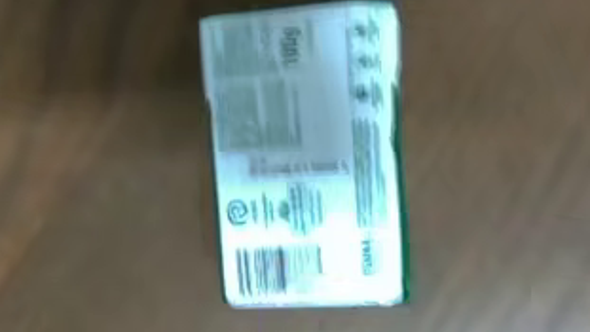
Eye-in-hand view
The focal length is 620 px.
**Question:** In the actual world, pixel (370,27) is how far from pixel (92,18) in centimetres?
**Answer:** 10.0 cm

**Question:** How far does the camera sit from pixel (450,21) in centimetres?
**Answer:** 20.0 cm

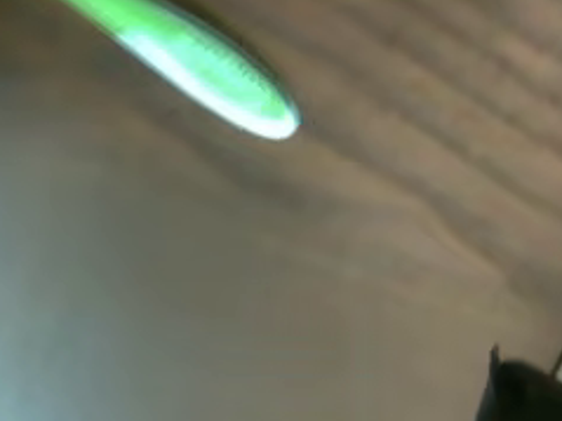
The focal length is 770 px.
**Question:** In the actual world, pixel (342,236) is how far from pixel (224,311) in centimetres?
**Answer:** 3.6 cm

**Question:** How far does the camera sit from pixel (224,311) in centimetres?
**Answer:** 20.2 cm

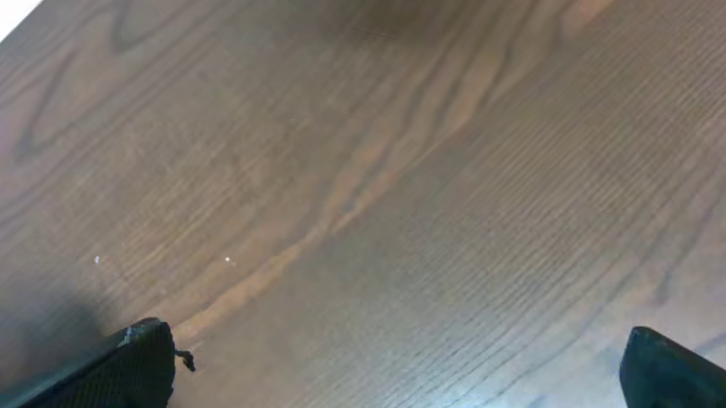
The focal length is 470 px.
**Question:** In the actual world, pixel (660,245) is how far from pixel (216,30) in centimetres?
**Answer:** 38.0 cm

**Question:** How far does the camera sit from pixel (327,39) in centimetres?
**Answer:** 37.0 cm

